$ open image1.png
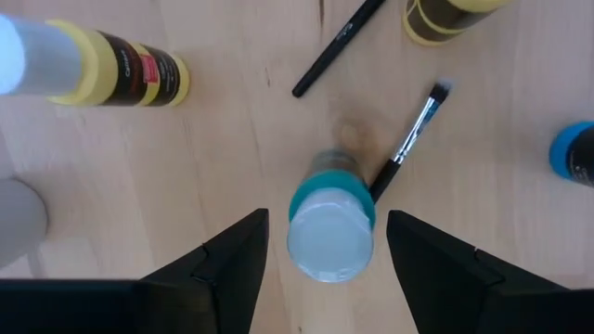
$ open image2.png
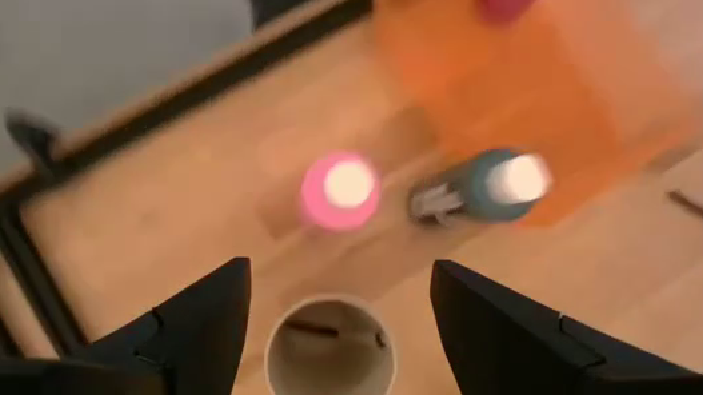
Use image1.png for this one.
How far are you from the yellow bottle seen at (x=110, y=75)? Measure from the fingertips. around 108 mm
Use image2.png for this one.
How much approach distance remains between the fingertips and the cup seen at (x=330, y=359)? around 173 mm
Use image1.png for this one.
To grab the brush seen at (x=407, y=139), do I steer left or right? right
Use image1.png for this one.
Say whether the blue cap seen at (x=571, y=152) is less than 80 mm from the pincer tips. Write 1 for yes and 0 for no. 0
